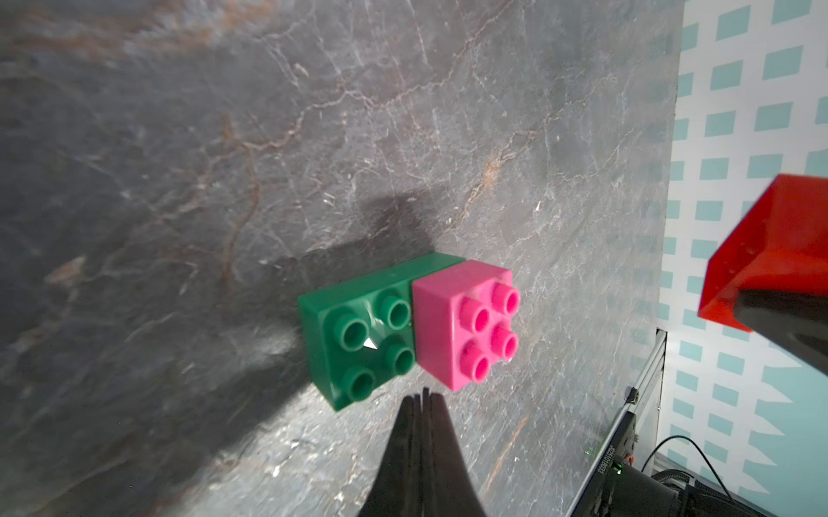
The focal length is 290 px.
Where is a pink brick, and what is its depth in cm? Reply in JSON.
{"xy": [467, 298], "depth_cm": 9.0}
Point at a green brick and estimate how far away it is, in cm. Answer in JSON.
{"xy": [360, 309], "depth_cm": 8.9}
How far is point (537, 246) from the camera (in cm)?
19.5
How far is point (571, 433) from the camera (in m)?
0.28
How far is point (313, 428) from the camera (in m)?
0.10
